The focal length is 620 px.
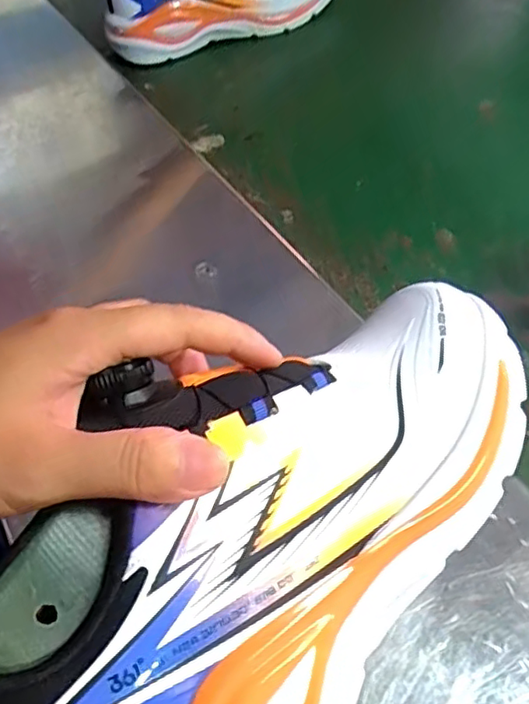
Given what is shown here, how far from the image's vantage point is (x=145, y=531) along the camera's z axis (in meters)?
0.187

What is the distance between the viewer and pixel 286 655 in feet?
0.607

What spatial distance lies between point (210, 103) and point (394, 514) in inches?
23.31

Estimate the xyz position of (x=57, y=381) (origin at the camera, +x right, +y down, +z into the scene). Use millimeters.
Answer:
(-67, 10, 194)

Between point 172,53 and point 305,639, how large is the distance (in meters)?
0.604

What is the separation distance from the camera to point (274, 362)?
246 mm

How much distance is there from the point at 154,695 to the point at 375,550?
0.085m

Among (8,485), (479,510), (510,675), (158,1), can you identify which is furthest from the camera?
(158,1)

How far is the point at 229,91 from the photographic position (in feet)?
2.292

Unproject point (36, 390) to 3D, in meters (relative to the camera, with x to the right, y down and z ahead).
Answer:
(-0.071, 0.012, 0.187)

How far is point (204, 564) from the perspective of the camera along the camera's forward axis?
19.0cm

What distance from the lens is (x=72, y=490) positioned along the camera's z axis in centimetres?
17.5

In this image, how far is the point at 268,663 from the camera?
18.2 cm

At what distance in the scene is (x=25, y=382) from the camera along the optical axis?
0.607 feet

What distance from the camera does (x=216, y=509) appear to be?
0.198 meters

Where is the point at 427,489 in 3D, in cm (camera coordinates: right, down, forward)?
(5.5, 4.8, 21.6)

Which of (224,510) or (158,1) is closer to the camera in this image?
(224,510)

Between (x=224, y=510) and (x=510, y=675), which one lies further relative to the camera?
(x=510, y=675)

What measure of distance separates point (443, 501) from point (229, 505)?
0.244 feet

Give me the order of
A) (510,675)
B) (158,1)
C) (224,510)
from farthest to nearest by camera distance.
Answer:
(158,1)
(510,675)
(224,510)

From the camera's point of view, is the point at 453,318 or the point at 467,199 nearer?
the point at 453,318

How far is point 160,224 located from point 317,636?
0.781m

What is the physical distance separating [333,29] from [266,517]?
0.667 meters
